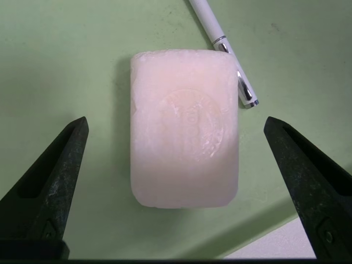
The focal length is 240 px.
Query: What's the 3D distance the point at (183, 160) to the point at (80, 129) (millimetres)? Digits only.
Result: 54
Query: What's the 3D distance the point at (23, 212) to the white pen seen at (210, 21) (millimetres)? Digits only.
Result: 146
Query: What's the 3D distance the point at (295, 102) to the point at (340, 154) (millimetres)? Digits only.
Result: 48
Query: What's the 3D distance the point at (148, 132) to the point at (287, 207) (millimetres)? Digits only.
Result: 109
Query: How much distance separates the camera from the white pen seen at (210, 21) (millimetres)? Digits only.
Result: 154
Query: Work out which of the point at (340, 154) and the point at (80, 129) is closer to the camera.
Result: point at (80, 129)
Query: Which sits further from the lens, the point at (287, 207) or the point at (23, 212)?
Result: point at (287, 207)
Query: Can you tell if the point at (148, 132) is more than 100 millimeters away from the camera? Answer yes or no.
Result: yes
